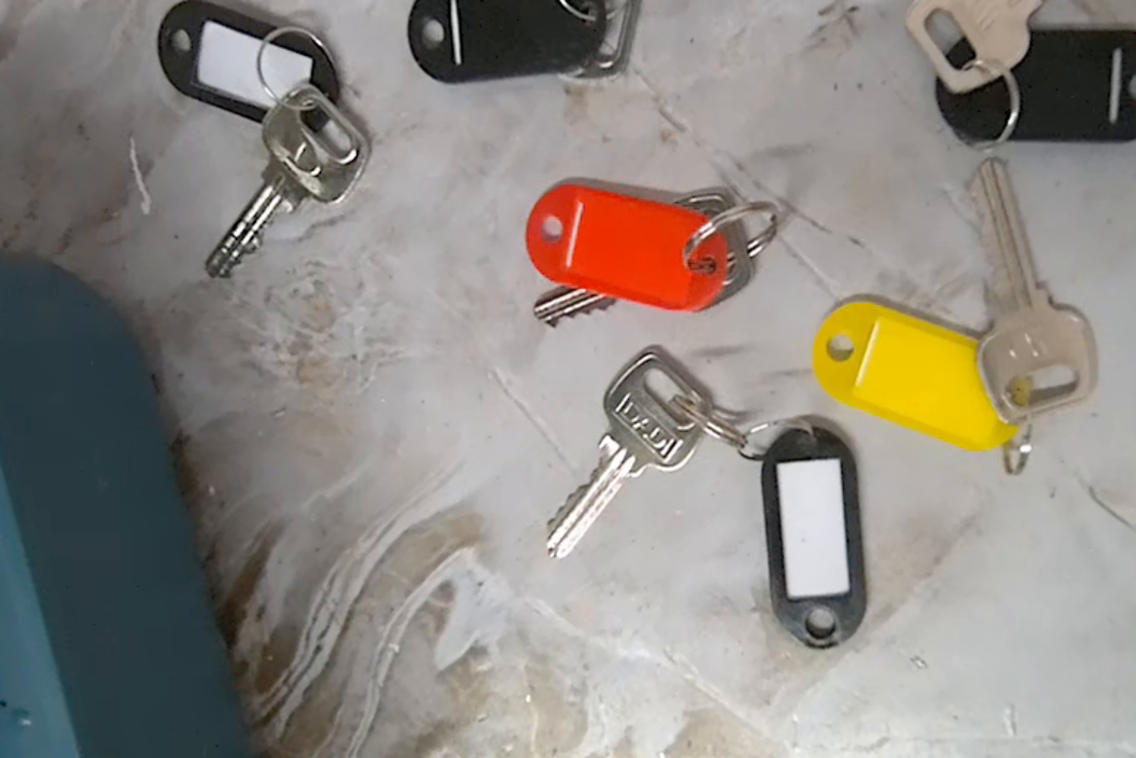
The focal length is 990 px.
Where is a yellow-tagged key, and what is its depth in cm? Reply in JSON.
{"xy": [895, 363], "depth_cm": 22.2}
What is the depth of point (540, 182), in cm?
23.6
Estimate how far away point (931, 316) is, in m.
0.222
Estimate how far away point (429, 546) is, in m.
0.250
